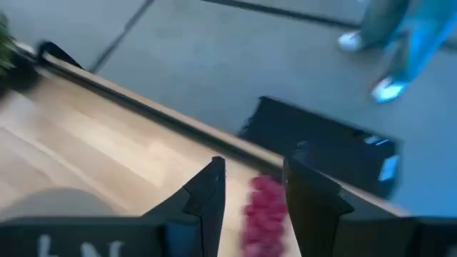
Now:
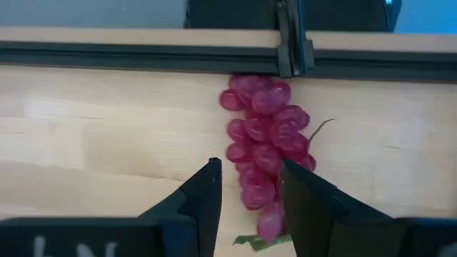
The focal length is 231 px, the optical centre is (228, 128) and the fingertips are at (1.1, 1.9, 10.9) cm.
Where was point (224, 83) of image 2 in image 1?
[255, 175]
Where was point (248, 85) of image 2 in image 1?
[266, 179]
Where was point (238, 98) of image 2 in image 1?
[259, 183]
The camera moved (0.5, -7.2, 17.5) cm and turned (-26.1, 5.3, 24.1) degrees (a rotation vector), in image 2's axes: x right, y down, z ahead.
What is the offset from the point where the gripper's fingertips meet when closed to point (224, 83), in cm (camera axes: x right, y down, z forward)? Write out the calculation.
In image 1: (255, 175)
Lens distortion: small
Corrected for the turn = (255, 175) rotated by (26.1, -5.3, -24.1) degrees = (229, 60)
Shift in y = 60 - 83 = -23 px
Pixels from centre = 60 - 128 = -68 px
Depth = (focal length * move down - pixels from centre * move ahead) / shift = (231 * (-7.2) - (-68) * 17.5) / (-23) = (-1663.2 - (-1190)) / (-23) = -473.2 / (-23) = 20.6 cm
Right of the camera = (x - centre x) * depth / focal length = (224 - 228) * 20.6 / 231 = -0.4 cm
Down from the camera = (y - centre y) * depth / focal length = (83 - 128) * 20.6 / 231 = -4.0 cm
Offset = (right, down, depth) - fingertips = (-0.4, -4.0, 20.6) - (1.1, 1.9, 10.9) = (-1.5, -5.9, 9.7) cm
Between the fingers? no
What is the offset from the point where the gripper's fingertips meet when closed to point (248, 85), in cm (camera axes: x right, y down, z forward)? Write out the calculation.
In image 1: (266, 179)
Lens distortion: small
Corrected for the turn = (266, 179) rotated by (26.1, -5.3, -24.1) degrees = (240, 59)
Shift in y = 59 - 85 = -26 px
Pixels from centre = 59 - 128 = -69 px
Depth = (focal length * move down - pixels from centre * move ahead) / shift = (231 * (-7.2) - (-69) * 17.5) / (-26) = (-1663.2 - (-1207.5)) / (-26) = -455.7 / (-26) = 17.5 cm
Right of the camera = (x - centre x) * depth / focal length = (248 - 228) * 17.5 / 231 = 1.5 cm
Down from the camera = (y - centre y) * depth / focal length = (85 - 128) * 17.5 / 231 = -3.3 cm
Offset = (right, down, depth) - fingertips = (1.5, -3.3, 17.5) - (1.1, 1.9, 10.9) = (0.4, -5.2, 6.6) cm
Between the fingers? no
